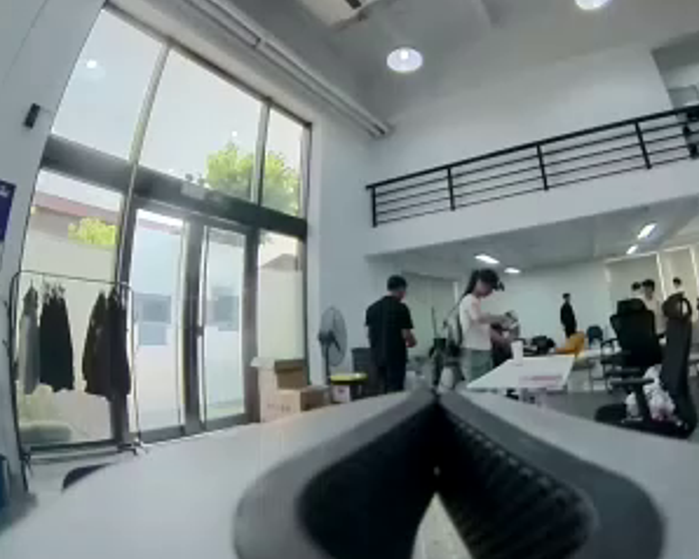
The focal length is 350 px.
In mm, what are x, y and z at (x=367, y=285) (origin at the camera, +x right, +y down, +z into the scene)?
(287, 102, 6002)

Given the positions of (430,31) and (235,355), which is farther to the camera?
(430,31)

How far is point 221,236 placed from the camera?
4.26 metres

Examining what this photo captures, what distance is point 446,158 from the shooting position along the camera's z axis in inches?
213.67

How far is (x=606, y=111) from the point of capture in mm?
3844

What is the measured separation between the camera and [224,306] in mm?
4222

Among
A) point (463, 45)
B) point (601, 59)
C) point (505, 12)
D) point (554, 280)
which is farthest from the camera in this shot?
point (554, 280)

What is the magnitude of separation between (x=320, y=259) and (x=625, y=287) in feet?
24.49

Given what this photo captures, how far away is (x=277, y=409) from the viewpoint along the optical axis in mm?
4062

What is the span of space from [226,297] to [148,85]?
2.53 meters

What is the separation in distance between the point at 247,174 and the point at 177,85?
4.632 feet

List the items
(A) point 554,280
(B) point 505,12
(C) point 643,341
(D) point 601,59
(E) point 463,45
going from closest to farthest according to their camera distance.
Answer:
(C) point 643,341 < (D) point 601,59 < (B) point 505,12 < (E) point 463,45 < (A) point 554,280

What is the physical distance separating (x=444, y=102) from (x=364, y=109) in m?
1.42

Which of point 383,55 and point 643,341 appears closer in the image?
point 643,341

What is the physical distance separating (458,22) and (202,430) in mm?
6789

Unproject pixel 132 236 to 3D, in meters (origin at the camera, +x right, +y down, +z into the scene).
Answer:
(-2.167, -0.363, 3.415)

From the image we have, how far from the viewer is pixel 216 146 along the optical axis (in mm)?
4263

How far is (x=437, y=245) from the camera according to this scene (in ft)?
17.71

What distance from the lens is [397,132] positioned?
19.986ft

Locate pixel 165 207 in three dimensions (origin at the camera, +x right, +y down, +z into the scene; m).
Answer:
(-1.978, -0.697, 3.685)

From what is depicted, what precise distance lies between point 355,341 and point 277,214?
2234 millimetres

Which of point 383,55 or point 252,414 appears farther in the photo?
point 383,55

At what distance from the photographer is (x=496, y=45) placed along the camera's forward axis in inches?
191.80
